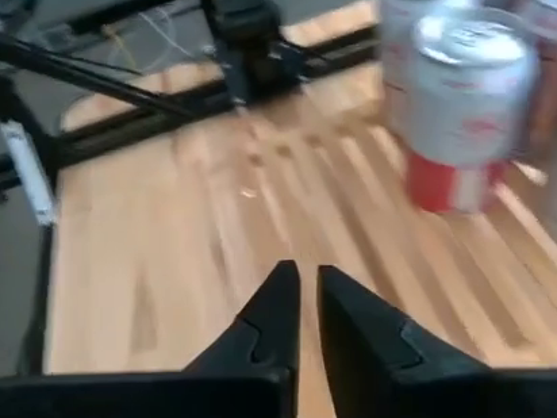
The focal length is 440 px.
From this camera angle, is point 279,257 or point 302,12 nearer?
point 279,257

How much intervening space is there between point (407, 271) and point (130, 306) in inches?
13.96

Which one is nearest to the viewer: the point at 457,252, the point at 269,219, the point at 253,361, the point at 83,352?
the point at 253,361

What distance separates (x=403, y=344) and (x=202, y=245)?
0.50 meters

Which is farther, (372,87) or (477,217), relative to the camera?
(372,87)

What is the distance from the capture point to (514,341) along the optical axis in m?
0.25

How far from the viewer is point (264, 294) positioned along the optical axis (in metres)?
0.09

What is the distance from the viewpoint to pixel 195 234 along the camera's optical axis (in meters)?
0.56

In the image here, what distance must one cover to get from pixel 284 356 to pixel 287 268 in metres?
0.04

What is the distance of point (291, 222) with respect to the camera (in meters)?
0.33

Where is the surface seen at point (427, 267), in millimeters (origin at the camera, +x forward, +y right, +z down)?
(287, 98, 38)

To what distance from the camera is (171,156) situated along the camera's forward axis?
0.67 meters

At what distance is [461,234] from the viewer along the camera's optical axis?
0.30m

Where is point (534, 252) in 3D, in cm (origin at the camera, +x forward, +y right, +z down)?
(27.7, 16.3, 2.7)

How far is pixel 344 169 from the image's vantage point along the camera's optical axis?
1.165ft

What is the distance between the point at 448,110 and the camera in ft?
0.76

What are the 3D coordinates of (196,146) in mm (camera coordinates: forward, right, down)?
(671, -125, -95)

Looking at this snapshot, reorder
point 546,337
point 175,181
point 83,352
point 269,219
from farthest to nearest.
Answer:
point 175,181
point 83,352
point 269,219
point 546,337

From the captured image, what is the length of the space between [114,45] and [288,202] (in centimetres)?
269.9

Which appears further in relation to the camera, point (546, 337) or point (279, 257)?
point (279, 257)

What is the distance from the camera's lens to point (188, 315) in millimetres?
494

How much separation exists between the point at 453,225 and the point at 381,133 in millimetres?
109

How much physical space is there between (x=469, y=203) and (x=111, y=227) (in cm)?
47.8
